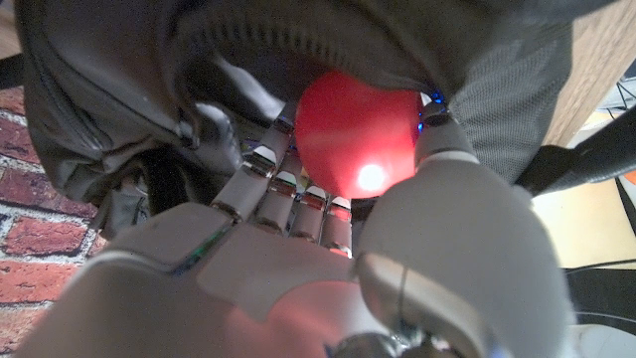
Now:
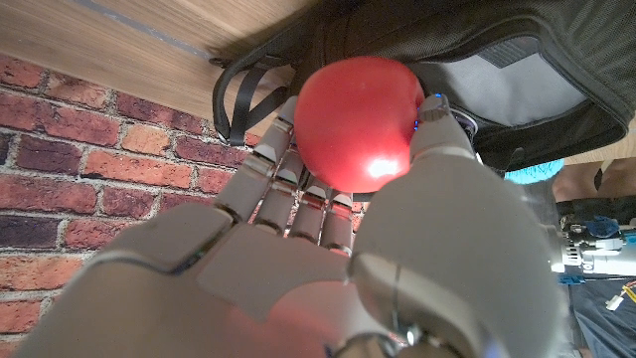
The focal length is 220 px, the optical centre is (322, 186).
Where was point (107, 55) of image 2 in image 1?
out of view
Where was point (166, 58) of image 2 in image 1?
out of view
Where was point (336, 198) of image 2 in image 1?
moved
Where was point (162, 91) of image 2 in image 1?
out of view
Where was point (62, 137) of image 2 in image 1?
out of view
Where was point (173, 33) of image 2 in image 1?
out of view
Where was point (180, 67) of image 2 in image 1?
out of view
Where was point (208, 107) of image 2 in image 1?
out of view
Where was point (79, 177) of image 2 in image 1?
out of view
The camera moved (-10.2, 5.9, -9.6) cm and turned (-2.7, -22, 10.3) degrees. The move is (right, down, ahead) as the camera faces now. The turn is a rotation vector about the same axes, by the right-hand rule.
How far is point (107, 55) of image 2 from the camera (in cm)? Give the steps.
Match in image 1: out of view, so can't triangulate
Estimated depth ~ 37.5 cm
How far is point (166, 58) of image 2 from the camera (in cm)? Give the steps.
Match in image 1: out of view, so can't triangulate
Estimated depth ~ 37.0 cm
